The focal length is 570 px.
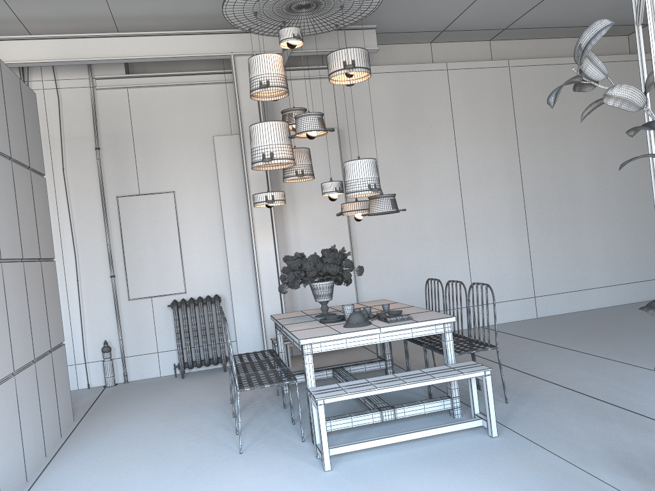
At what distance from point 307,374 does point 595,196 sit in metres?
6.45

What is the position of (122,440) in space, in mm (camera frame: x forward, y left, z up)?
(4814, 1740, -1653)

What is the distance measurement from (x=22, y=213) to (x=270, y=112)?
3.77m

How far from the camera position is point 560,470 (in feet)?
10.8

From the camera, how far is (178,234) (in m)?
7.34

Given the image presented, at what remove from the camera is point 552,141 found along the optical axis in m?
8.57

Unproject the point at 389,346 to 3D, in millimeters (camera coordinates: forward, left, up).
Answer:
(5999, -653, -1072)

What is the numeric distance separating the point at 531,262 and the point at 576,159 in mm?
1751

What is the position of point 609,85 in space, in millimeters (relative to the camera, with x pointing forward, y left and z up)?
(8793, -4368, 2474)

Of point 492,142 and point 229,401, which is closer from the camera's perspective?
point 229,401

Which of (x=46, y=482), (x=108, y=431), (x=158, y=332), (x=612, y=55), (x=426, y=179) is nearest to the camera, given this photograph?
(x=46, y=482)

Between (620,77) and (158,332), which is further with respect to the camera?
(620,77)

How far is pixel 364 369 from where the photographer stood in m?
5.94

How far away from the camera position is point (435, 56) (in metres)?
8.67

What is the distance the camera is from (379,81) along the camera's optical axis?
799cm

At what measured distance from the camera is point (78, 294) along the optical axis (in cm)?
704

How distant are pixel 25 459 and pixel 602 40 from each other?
981 cm

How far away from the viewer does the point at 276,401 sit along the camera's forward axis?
216 inches

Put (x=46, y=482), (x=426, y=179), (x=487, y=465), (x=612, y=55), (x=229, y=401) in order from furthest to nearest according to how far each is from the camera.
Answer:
1. (x=612, y=55)
2. (x=426, y=179)
3. (x=229, y=401)
4. (x=46, y=482)
5. (x=487, y=465)

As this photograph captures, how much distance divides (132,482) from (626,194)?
814 centimetres

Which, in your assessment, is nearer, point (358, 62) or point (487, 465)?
point (487, 465)

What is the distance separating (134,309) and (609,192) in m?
7.18

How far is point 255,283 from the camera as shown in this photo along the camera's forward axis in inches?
291
